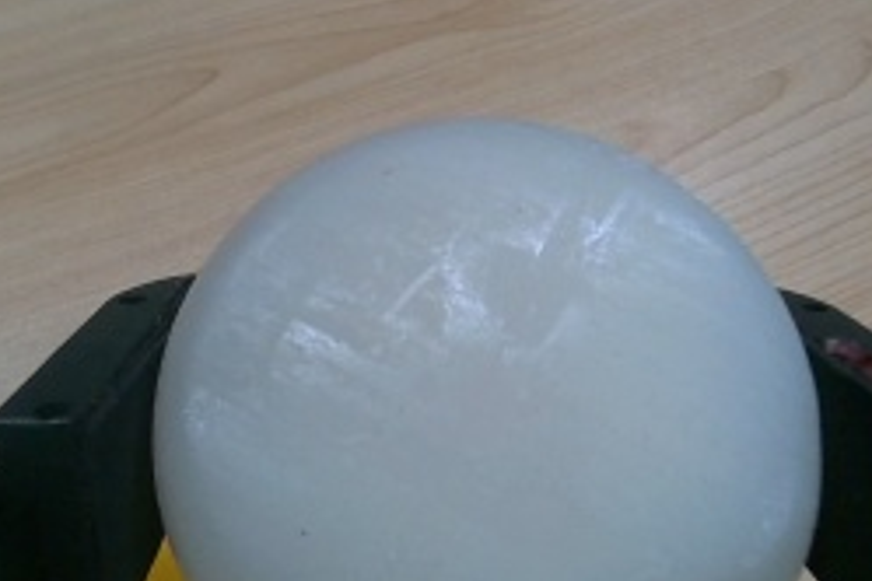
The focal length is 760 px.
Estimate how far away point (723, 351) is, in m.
0.07
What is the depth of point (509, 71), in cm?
21.6
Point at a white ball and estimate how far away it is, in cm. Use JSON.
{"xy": [485, 435], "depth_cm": 6.8}
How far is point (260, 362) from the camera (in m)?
0.07
